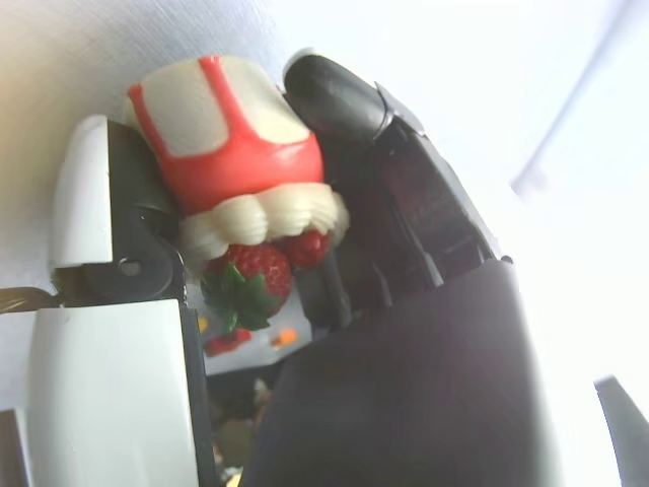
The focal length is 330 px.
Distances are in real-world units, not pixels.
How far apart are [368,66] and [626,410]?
0.653 meters

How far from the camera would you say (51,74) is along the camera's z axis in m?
0.098

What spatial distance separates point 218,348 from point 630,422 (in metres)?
0.635

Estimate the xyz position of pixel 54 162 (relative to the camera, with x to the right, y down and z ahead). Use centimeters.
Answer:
(-10.9, -3.6, 12.2)

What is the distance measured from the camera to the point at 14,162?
115mm

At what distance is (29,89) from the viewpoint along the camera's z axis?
99 millimetres

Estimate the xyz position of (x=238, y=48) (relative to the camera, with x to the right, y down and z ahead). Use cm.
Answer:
(-4.0, -7.7, 12.1)

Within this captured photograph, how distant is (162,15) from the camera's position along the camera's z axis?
3.98 inches

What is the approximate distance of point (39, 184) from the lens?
0.127 meters

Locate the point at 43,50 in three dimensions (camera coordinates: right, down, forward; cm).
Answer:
(-8.7, -6.0, 9.2)

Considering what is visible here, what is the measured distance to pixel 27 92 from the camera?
0.325 feet

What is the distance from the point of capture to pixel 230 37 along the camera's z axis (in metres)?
0.117

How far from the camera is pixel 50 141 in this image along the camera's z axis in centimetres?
11.5

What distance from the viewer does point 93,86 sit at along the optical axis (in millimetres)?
108
